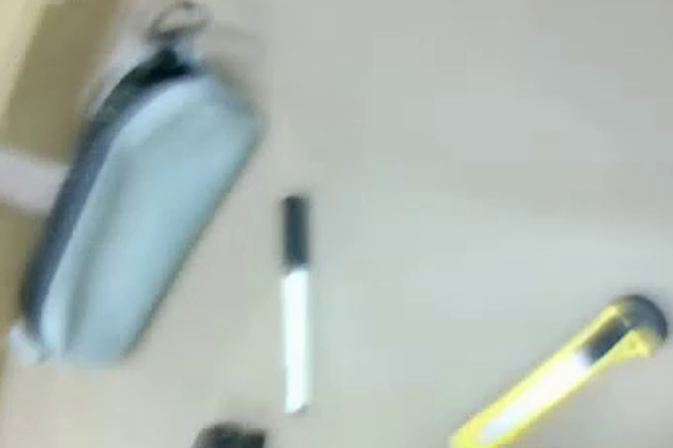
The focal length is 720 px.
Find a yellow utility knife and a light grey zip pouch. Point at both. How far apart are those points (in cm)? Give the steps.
Yellow utility knife: at (557, 380), depth ~ 40.2 cm
Light grey zip pouch: at (136, 228), depth ~ 43.2 cm
Offset in the image plane ~ 26.7 cm
Depth offset = 43.2 - 40.2 = 3.0 cm
Distance = sqrt(offset in the image plane**2 + depth offset**2) = sqrt(26.7**2 + 3.0**2) = 26.9 cm
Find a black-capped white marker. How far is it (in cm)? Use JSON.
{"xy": [292, 303], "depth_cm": 45.0}
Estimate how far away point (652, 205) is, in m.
0.392
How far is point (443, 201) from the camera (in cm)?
42.9
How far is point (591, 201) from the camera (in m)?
0.403
